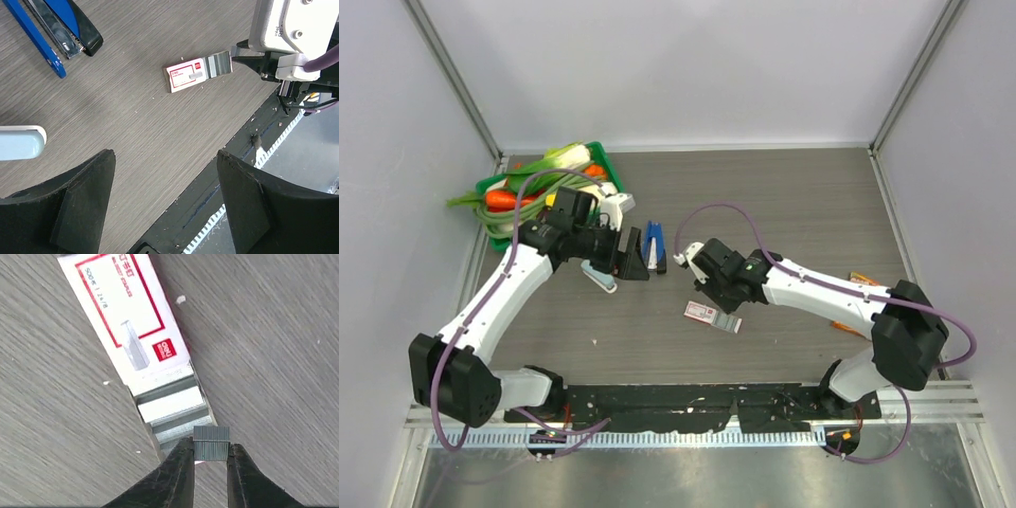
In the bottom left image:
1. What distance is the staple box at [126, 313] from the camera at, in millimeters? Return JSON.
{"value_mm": 180}
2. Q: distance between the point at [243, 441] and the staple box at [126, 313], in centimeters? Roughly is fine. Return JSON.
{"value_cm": 11}
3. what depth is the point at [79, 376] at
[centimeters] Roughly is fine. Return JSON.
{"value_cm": 21}
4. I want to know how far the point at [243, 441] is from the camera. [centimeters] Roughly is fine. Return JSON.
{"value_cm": 22}
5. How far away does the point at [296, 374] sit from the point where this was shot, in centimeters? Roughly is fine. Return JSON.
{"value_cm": 21}
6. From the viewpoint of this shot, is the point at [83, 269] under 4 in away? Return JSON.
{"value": false}
